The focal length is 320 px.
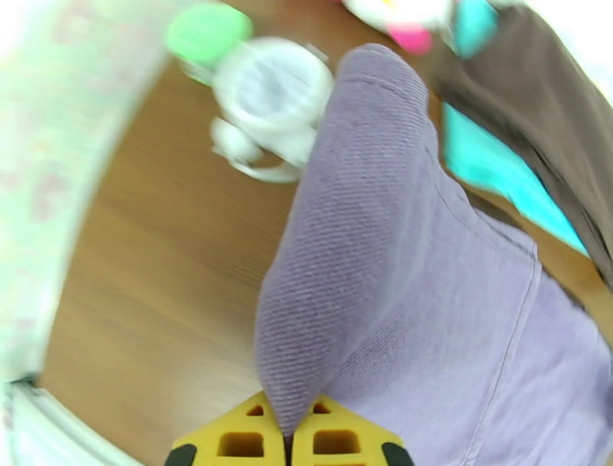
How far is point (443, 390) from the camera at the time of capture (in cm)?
21.2

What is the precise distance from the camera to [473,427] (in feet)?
0.69

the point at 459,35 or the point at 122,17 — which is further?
the point at 459,35

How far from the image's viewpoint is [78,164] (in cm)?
28.5

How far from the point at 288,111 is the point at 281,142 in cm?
2.5

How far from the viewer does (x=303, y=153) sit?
252mm

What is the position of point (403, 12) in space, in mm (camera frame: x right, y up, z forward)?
(92, 203, 232)

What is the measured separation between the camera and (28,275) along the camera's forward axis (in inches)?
9.81

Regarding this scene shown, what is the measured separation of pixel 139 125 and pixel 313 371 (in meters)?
0.29

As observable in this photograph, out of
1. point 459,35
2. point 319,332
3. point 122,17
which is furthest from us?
point 459,35

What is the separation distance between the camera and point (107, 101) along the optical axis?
0.950 ft

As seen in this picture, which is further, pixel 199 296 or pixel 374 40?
pixel 374 40

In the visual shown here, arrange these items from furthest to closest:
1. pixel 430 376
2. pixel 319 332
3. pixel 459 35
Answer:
pixel 459 35 > pixel 430 376 > pixel 319 332

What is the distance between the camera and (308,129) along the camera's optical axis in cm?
24.6

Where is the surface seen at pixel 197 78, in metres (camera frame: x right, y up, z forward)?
(-0.101, 0.146, 0.265)

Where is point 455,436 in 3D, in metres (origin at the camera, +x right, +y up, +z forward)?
(0.130, -0.171, 0.209)

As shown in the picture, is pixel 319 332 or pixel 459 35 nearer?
pixel 319 332

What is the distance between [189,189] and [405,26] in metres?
0.25

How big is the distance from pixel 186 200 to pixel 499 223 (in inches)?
10.91

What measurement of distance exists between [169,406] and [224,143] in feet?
0.77

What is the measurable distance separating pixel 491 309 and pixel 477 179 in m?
0.11

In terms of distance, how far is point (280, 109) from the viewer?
0.24 m

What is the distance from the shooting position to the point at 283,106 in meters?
0.24
